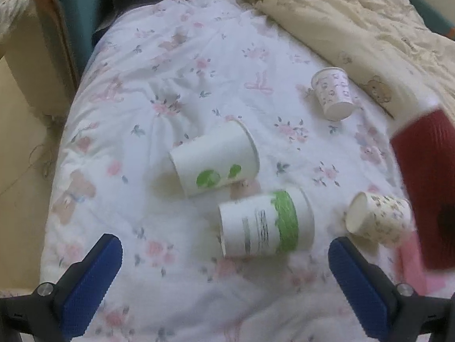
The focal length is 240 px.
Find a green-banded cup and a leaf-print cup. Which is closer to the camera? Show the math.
Green-banded cup: pixel (264, 223), depth ≈ 21.0 cm
Leaf-print cup: pixel (212, 164), depth ≈ 24.0 cm
Compare the depths: 21.0 < 24.0
Closer: green-banded cup
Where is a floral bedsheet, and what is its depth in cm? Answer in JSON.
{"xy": [183, 72], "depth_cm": 37.2}
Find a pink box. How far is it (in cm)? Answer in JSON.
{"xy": [416, 269], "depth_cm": 22.5}
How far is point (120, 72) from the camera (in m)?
0.33
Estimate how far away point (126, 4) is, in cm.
43.6
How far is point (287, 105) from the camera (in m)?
0.38
